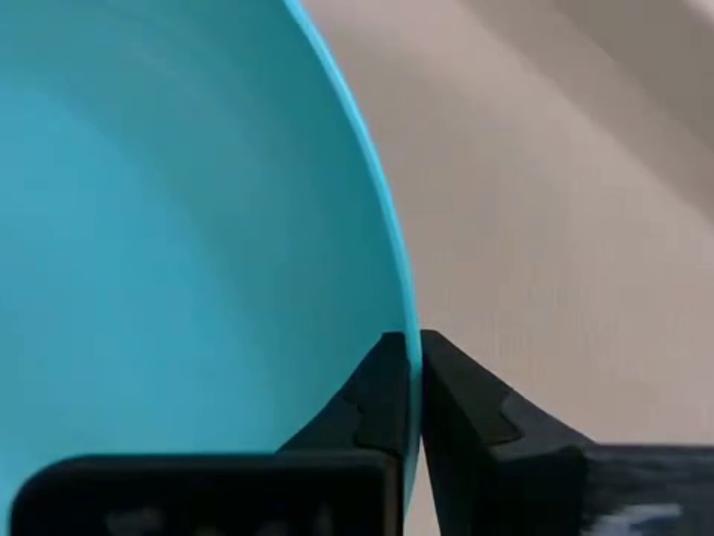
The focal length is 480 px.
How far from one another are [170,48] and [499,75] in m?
0.091

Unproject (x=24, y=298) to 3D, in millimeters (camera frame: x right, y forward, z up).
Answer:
(-100, 146, -9)

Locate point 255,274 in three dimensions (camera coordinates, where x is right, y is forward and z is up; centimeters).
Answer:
(-2.7, 12.8, -0.2)

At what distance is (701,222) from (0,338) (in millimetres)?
209

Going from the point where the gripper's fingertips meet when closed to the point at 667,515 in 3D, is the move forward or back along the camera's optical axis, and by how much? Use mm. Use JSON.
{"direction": "back", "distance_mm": 73}

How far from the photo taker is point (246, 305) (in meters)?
0.131

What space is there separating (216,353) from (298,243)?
0.041m

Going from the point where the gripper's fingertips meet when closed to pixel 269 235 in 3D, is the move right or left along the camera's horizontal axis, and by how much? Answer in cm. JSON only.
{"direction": "left", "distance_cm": 3.5}

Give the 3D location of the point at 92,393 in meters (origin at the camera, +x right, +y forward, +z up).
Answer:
(-0.079, 0.146, -0.038)

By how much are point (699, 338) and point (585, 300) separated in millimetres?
32

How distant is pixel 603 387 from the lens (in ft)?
0.454

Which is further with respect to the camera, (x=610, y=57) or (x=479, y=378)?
(x=610, y=57)

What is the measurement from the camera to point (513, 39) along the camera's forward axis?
0.141 metres

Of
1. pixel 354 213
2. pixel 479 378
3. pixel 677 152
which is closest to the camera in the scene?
pixel 479 378

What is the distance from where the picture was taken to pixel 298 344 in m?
0.125

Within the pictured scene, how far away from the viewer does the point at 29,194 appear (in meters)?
0.140

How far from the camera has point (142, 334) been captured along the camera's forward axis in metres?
0.140

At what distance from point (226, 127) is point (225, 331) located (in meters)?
0.054

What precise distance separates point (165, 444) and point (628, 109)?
163 mm

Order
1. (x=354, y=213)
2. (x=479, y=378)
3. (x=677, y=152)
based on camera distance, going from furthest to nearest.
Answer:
(x=677, y=152)
(x=354, y=213)
(x=479, y=378)

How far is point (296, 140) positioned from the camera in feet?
0.373

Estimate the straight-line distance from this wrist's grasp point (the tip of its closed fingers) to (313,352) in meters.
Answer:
0.028

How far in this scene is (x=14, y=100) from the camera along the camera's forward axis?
13.5 centimetres

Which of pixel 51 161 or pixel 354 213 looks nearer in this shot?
pixel 354 213

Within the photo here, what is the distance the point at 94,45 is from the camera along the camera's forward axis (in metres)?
0.125

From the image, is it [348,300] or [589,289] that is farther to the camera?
[589,289]

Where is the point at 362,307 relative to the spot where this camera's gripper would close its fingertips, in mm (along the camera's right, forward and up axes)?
(-12, 5, 10)
